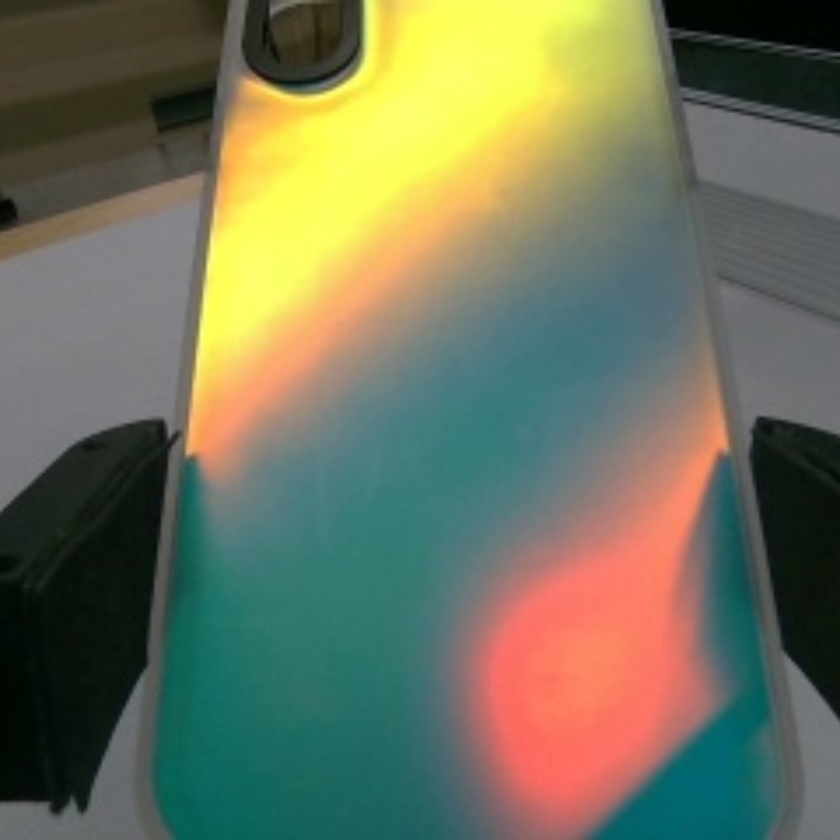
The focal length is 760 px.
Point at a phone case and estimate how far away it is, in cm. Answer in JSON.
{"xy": [470, 642], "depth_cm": 8.1}
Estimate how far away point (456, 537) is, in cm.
8.5
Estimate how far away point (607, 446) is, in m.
0.088
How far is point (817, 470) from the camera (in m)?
0.082
